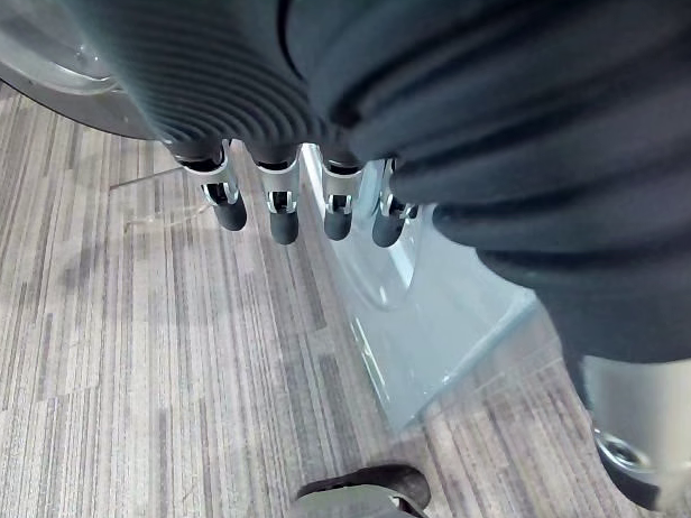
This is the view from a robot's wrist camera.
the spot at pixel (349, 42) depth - 5.2 centimeters
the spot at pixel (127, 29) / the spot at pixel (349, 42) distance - 3.8 centimeters
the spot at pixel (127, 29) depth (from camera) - 5.9 centimeters
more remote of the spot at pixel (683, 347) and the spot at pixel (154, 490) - the spot at pixel (154, 490)
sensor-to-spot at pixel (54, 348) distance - 62.0 centimeters
